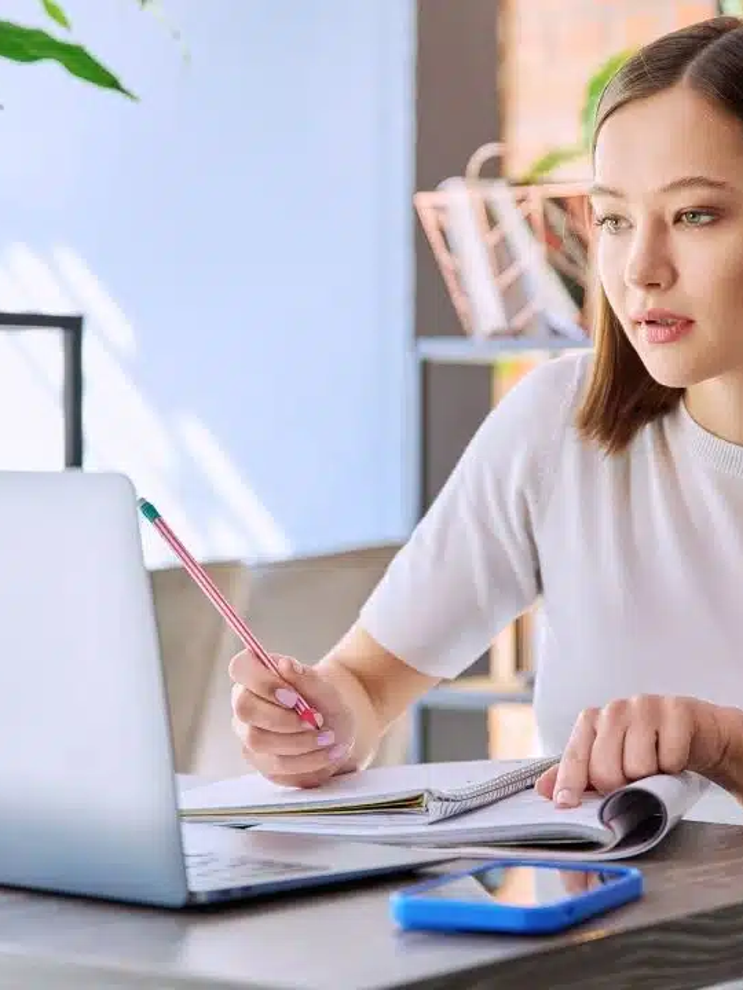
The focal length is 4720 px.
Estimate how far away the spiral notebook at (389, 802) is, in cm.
317.9
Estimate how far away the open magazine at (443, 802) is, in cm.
310.3
